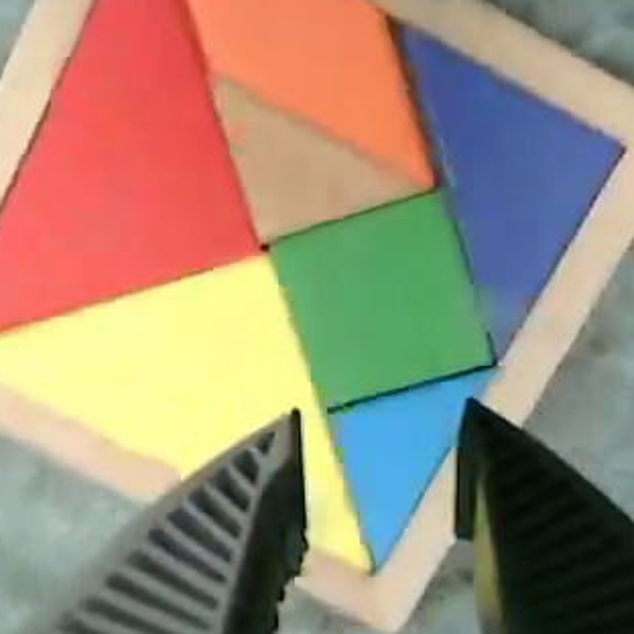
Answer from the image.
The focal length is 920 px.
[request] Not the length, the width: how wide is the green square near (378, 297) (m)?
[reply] Approx. 0.033 metres.
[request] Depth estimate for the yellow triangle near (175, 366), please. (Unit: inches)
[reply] Approx. 6.7 inches.
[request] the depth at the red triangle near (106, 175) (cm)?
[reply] Approx. 16.4 centimetres.
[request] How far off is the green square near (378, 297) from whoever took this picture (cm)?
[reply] Approx. 16.7 centimetres.
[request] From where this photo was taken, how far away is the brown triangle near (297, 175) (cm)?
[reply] Approx. 16.3 centimetres.
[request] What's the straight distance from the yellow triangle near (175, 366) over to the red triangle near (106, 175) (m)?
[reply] Approx. 0.037 metres.
